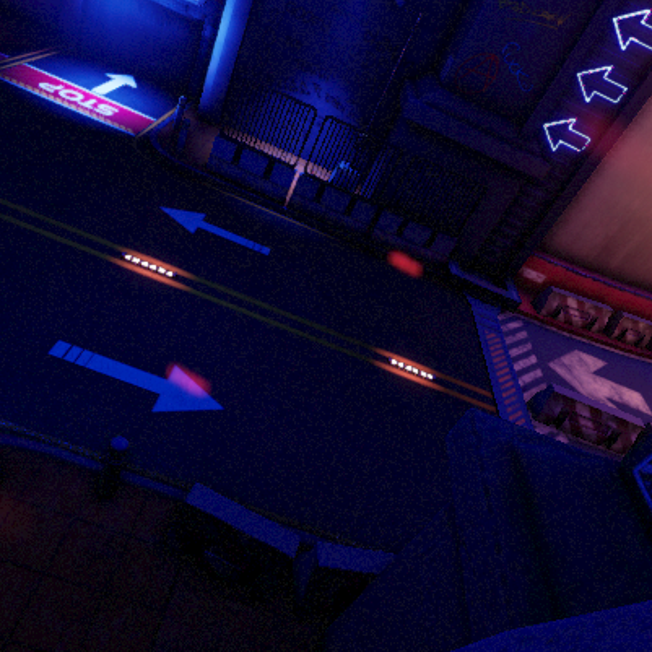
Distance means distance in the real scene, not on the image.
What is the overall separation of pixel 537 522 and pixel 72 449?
6149mm

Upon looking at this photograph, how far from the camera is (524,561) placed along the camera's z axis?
11.2ft

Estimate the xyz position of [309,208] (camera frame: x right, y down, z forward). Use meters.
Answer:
(-0.50, -3.50, 15.41)

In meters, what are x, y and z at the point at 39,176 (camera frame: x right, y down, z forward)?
(-6.65, -3.48, 11.81)

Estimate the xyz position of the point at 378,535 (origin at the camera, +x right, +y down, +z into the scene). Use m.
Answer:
(0.80, 3.26, 8.22)

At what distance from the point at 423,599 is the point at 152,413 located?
516 cm

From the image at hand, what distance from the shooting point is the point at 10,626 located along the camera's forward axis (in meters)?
5.33

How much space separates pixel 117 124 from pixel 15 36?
6193 millimetres

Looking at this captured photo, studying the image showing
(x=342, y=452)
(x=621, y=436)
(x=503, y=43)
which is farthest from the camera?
(x=503, y=43)

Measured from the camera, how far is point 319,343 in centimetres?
1130

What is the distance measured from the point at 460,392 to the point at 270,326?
4640 mm

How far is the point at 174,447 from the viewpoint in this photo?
7908mm

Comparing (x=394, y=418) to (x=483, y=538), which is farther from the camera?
(x=394, y=418)

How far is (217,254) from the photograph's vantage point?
12316 mm

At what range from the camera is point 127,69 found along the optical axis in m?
19.3

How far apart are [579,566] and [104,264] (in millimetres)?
9741

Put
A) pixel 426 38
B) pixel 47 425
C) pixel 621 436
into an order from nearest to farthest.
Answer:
1. pixel 47 425
2. pixel 621 436
3. pixel 426 38

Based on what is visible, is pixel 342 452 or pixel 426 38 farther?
pixel 426 38

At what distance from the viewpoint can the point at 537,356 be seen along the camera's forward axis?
1492 cm

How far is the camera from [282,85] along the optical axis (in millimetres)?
17503

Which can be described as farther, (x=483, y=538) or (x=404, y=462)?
(x=404, y=462)

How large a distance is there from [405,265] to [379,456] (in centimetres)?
778

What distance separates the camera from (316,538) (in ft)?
24.7
